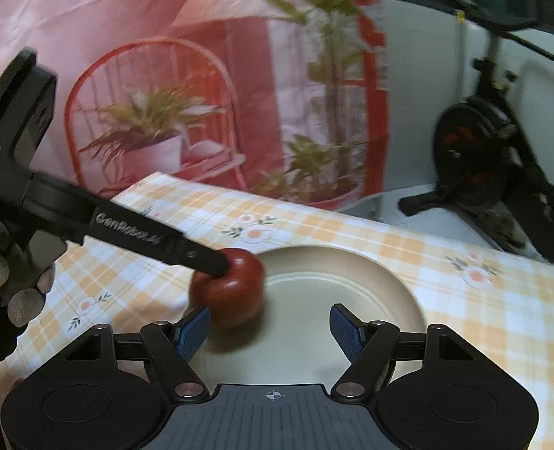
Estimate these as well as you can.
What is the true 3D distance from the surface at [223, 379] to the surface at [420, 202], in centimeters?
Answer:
126.3 centimeters.
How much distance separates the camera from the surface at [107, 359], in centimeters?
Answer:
5.9 centimeters.
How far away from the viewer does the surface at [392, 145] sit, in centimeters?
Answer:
120.9 centimeters.
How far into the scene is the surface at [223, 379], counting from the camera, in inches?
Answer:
7.2 inches.
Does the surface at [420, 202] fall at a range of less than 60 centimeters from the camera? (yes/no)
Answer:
No.
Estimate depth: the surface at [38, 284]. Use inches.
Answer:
4.4 inches.
